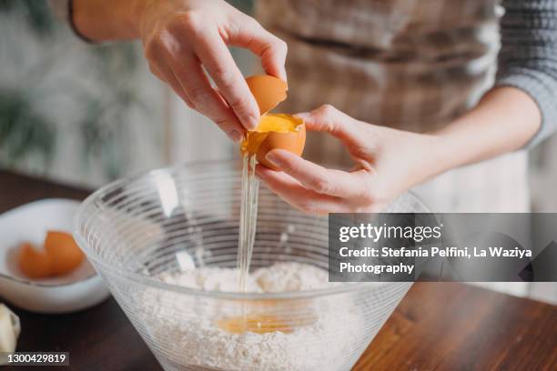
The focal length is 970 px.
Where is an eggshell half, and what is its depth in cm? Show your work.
Location: (281, 144)
Endpoints: (257, 155), (305, 135)
Size in pixels = √((305 − 257)² + (155 − 135)²) = 52 px
Real size ≈ 4.3 cm
Depth = focal length × real size / size in pixels = 970 × 4.3 / 52 = 80.2 cm
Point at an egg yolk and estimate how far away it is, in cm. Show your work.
Location: (254, 325)
Endpoints: (217, 324), (290, 325)
Size in pixels = √((290 − 217)² + (325 − 324)²) = 73 px
Real size ≈ 5.7 cm
Depth = focal length × real size / size in pixels = 970 × 5.7 / 73 = 75.7 cm
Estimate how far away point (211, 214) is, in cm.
98.3
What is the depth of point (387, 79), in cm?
112.7
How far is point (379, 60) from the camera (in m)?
1.121
